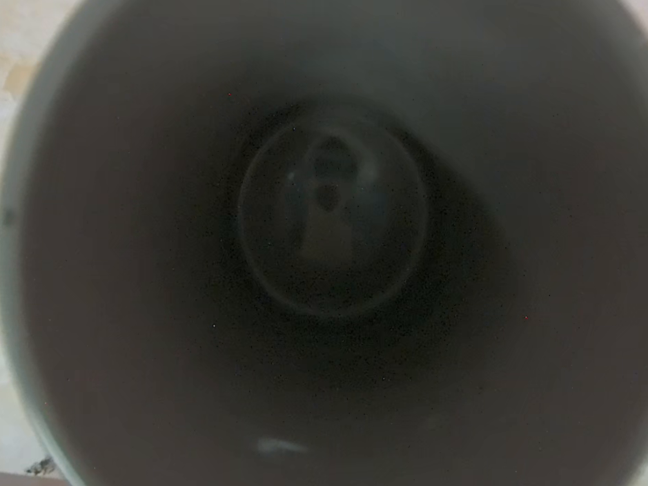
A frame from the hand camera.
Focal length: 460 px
1. What's the camera depth reading for point (36, 408)? Answer in millimetres. A rough figure will do.
51 mm
2. So how far away from us is point (39, 28) in this picture? Answer in millimetres. A rough figure will do.
252 mm
3. Give the 3D distance separating point (38, 197) and point (7, 389). Answer in millimetres. A rough figure will do.
210 mm
4. I want to know how far point (7, 389) is from the camera. Answer in millimetres. A rough figure will do.
218 mm
5. I'd like the distance from the camera to point (3, 101). Answer in millimetres. A rough figure will do.
244 mm
6. What is the range offset of point (37, 456) behind point (94, 23)? Answer in millimetres. A rough figure will do.
162 mm
